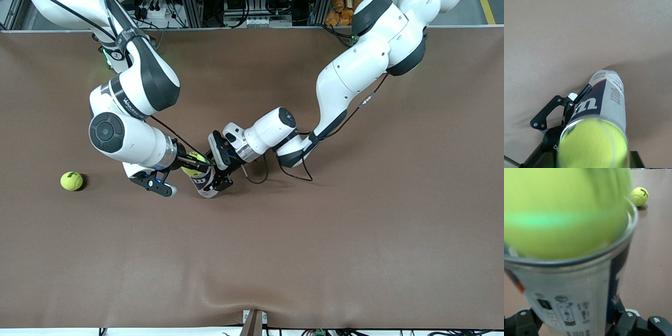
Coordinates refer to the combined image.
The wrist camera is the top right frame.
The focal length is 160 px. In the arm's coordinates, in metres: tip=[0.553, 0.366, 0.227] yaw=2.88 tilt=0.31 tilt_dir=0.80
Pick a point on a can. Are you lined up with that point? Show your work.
Can: pixel (605, 102)
Where the gripper would land: (591, 156)
Error right in the picture ≈ 0.009 m
Error up in the picture ≈ 0.042 m
Picture right, in the arm's axes = (cos(yaw), sin(yaw)) = (cos(2.88), sin(2.88)) = (-0.966, 0.259)
Picture up, in the arm's axes = (-sin(yaw), cos(yaw)) = (-0.259, -0.966)
Move = error right × picture right + error up × picture up = 0.009 × (-0.966, 0.259) + 0.042 × (-0.259, -0.966) = (-0.020, -0.038) m
Target = tip + move = (0.553, 0.366) + (-0.020, -0.038) = (0.533, 0.328) m
Length of the move = √((-0.020)² + (-0.038)²) = 0.043 m
Lined up (within 0.02 m)? 0.043 ≥ 0.02, so no
